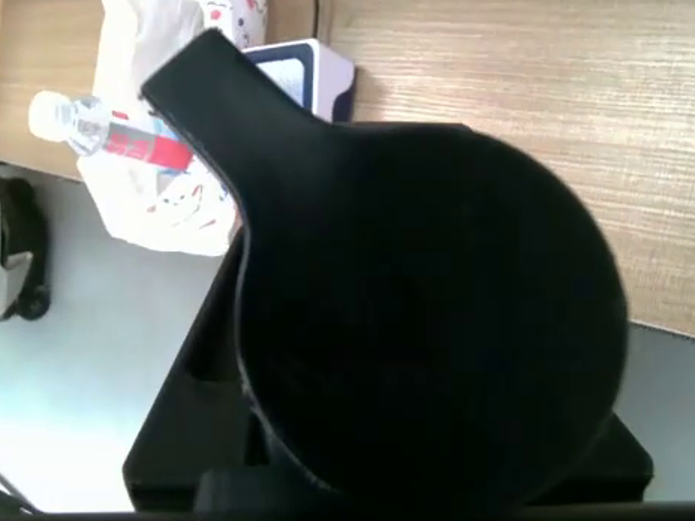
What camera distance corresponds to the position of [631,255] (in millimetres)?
354

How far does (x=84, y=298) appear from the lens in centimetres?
178.7

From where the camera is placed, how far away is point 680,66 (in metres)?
0.35

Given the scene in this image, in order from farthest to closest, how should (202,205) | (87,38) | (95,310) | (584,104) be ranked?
(95,310) > (87,38) > (202,205) > (584,104)

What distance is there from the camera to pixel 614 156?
36.2 centimetres

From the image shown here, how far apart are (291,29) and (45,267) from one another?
1.82 metres

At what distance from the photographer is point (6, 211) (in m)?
1.70

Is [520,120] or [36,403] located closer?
[520,120]

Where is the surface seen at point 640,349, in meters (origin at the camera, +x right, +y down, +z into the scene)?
(0.549, 0.168, 0.970)

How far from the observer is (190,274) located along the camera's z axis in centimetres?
154.6

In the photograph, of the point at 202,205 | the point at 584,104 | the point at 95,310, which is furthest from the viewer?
the point at 95,310

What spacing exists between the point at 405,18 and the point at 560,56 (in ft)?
0.46

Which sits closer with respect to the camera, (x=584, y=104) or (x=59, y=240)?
(x=584, y=104)

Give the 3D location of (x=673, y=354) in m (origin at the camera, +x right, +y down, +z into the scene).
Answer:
(0.592, 0.171, 0.945)

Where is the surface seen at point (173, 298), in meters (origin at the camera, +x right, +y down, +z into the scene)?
(-0.574, 0.125, 1.570)

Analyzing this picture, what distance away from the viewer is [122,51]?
565 millimetres

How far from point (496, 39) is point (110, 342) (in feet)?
5.53

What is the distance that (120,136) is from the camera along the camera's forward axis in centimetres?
42.4

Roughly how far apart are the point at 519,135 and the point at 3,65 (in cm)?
89.3

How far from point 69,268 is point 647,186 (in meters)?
1.98

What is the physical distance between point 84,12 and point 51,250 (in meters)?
1.49

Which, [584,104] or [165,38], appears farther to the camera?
[165,38]

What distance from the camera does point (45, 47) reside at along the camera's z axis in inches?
29.77
